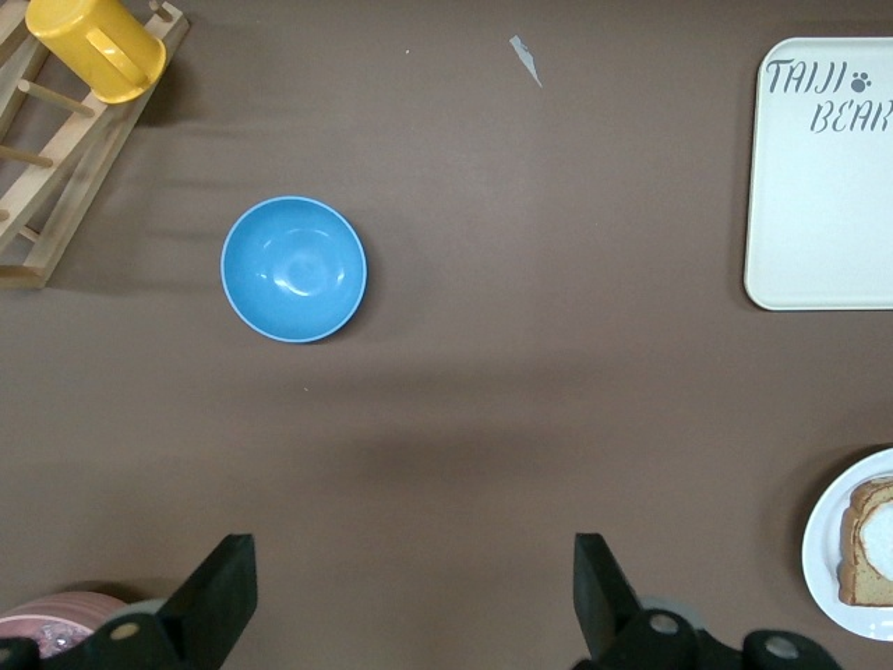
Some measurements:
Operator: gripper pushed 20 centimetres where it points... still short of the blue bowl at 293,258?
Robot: yes
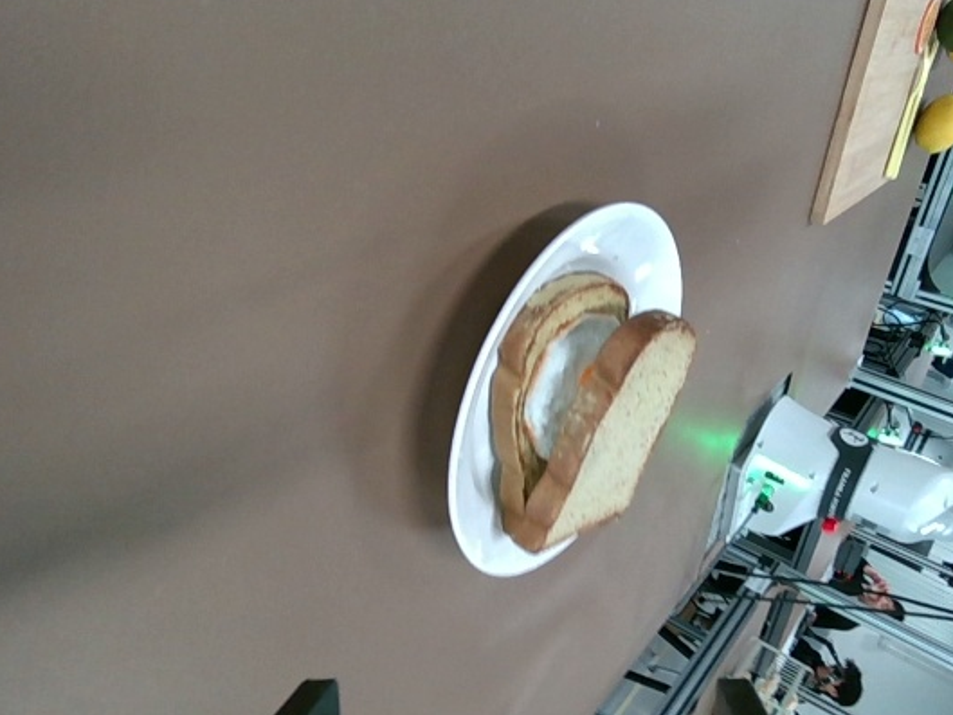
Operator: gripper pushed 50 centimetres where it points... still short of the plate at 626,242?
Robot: no
